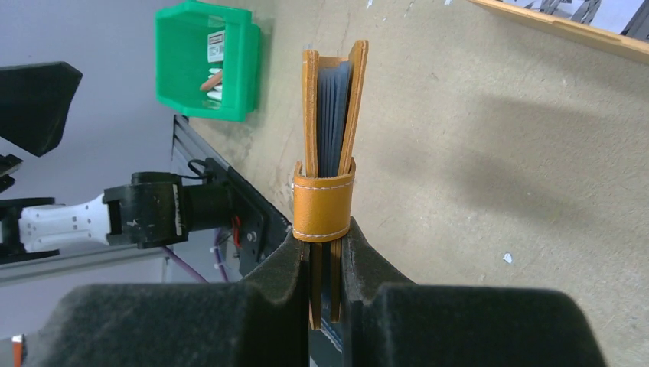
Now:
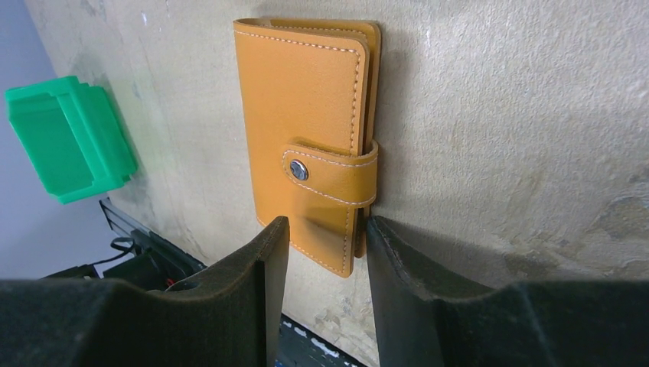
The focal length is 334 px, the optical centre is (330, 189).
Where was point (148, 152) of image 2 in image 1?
[282, 103]
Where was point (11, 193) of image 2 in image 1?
[109, 78]
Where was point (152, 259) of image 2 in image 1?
[229, 194]
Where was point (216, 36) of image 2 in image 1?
[457, 56]
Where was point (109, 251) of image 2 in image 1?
[160, 163]
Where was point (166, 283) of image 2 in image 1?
[233, 219]
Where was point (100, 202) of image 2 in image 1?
[175, 116]
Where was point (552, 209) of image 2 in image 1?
out of view
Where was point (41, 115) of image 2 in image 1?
[184, 25]
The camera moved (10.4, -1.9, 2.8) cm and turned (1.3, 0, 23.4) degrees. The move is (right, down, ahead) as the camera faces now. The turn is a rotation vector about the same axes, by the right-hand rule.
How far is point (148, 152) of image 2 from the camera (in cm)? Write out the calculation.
Same point in image 1: (282, 103)
Lens distortion: small
Corrected for the turn = (282, 103) rotated by (-1.3, 0, -23.4) degrees = (254, 137)
Parallax in x = 254 − 148 = 106 px
Pixels from centre = 254 − 330 = -76 px
Depth = (focal length × move right − pixels from centre × move ahead) ÷ parallax = (334 × 10.4 − (-76) × 2.8) ÷ 106 = (3473.6 − (-212.8)) ÷ 106 = 3686.4 ÷ 106 = 34.8 cm
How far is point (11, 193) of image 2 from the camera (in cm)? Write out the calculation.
Same point in image 1: (109, 78)
Lens distortion: small
Corrected for the turn = (109, 78) rotated by (-1.3, 0, -23.4) degrees = (86, 182)
Parallax in x = 86 − 11 = 75 px
Pixels from centre = 86 − 330 = -244 px
Depth = (focal length × move right − pixels from centre × move ahead) ÷ parallax = (334 × 10.4 − (-244) × 2.8) ÷ 75 = (3473.6 − (-683.2)) ÷ 75 = 4156.8 ÷ 75 = 55.4 cm
